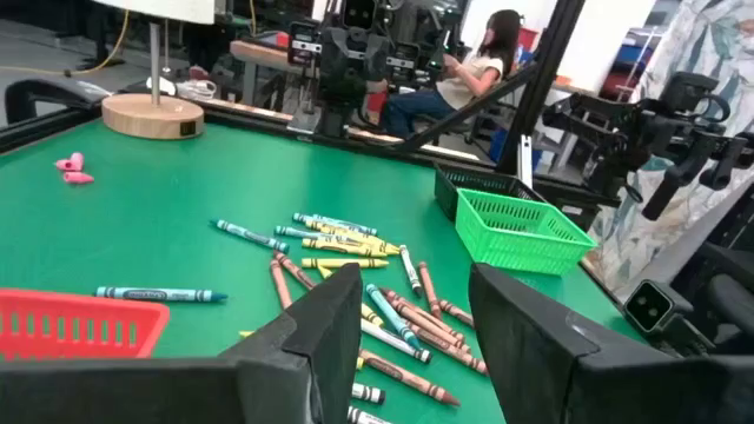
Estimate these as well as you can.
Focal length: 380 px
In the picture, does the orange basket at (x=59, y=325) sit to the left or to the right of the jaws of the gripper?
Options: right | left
left
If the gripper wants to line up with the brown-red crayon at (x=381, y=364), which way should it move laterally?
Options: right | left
left
